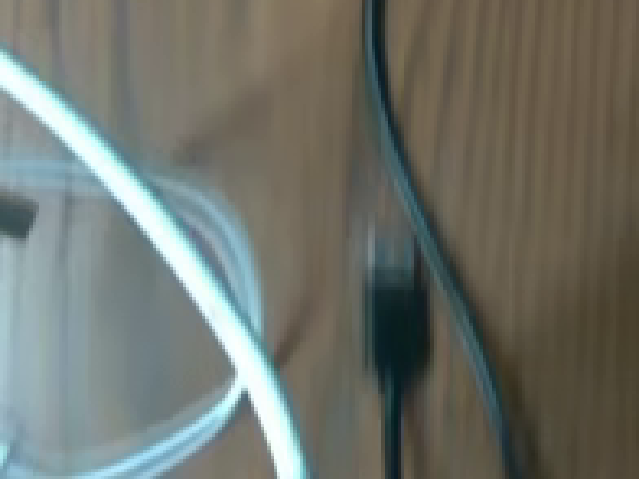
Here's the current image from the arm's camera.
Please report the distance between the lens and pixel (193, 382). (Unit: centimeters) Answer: 28.6
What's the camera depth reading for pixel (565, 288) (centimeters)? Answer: 29.6
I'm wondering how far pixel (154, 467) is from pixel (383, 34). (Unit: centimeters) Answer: 13.3
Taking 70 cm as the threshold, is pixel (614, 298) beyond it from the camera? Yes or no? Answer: no
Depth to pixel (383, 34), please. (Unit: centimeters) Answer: 29.0
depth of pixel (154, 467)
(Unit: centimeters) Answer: 28.6
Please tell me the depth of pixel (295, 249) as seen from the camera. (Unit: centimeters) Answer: 28.8
